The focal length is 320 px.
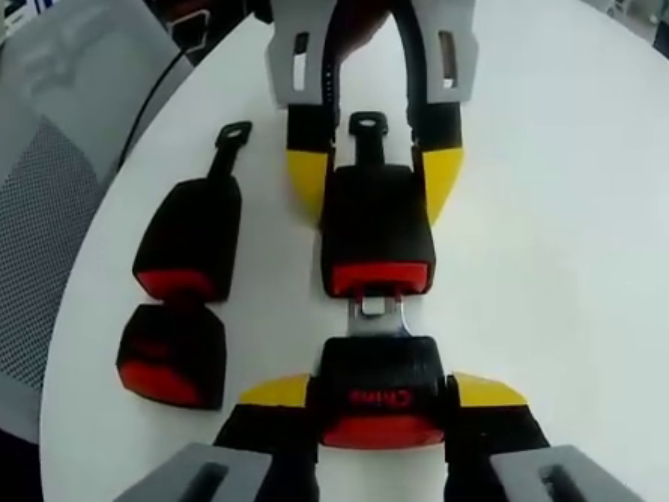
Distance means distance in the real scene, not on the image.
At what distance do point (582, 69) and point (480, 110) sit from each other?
0.26 meters

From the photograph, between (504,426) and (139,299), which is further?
(139,299)

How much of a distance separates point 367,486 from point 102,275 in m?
0.21

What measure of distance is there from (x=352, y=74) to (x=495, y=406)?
12.80 inches

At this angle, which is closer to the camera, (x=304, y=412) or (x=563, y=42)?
(x=304, y=412)

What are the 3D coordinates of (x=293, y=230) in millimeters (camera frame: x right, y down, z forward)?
(-25, -12, 191)

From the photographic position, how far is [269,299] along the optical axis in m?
0.17

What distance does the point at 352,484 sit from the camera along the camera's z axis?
0.11m

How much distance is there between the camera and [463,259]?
171 millimetres

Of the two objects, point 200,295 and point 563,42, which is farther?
point 563,42

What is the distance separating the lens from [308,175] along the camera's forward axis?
0.510ft

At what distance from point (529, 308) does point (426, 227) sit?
0.254 ft

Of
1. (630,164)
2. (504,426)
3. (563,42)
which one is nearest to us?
(504,426)

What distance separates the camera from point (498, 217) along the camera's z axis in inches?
7.34

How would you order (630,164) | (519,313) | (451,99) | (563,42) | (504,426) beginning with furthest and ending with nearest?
(563,42)
(630,164)
(519,313)
(451,99)
(504,426)

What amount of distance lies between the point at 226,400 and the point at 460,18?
20.9 cm

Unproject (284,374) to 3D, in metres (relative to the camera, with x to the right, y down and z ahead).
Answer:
(-0.025, 0.059, 0.144)

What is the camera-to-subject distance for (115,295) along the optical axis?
0.572 feet

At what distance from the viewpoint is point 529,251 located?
170 mm

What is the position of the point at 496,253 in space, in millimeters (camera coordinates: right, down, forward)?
(96, 2, 172)

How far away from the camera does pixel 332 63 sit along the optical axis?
0.13 metres

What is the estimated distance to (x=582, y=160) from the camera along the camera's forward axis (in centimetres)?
21.7

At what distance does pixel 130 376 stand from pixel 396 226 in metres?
0.14
